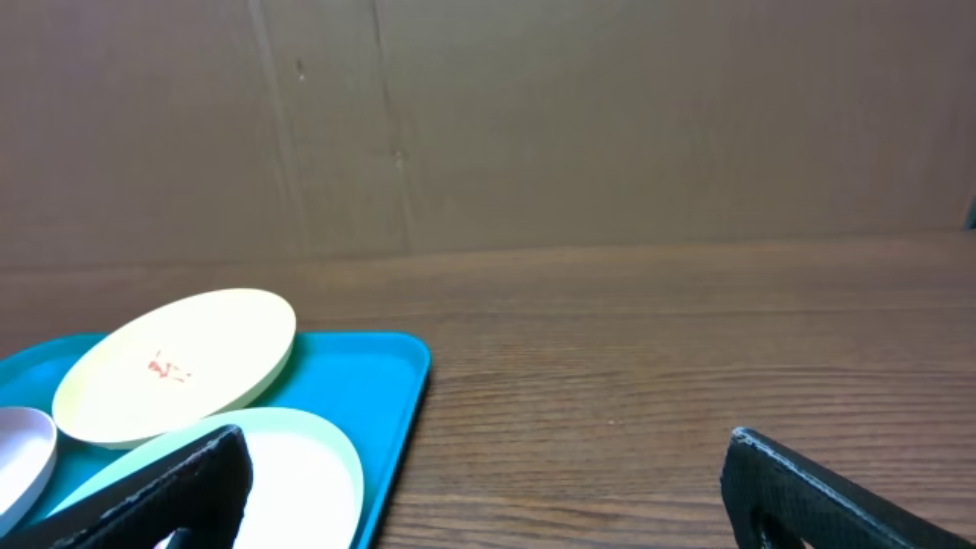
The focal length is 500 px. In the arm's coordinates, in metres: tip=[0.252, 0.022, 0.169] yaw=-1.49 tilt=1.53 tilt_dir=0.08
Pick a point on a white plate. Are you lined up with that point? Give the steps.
White plate: at (188, 363)
Where the gripper would land if lowered vertically: below the image
Gap right in the image ~ -0.281 m
Gap up in the image ~ 0.287 m
Image right, in the arm's axes = (cos(yaw), sin(yaw)) = (cos(-1.49), sin(-1.49)) = (0.081, -0.997)
Image up, in the arm's axes = (-sin(yaw), cos(yaw)) = (0.997, 0.081)
Move = gap right * image right + gap up * image up = -0.281 * (0.081, -0.997) + 0.287 * (0.997, 0.081) = (0.263, 0.303) m
Goal = tip + move = (0.252, 0.022) + (0.263, 0.303) = (0.515, 0.325) m
Length of the move = sqrt(0.263**2 + 0.303**2) = 0.401 m
Lined up (within 0.02 m)? 0.401 >= 0.02, so no
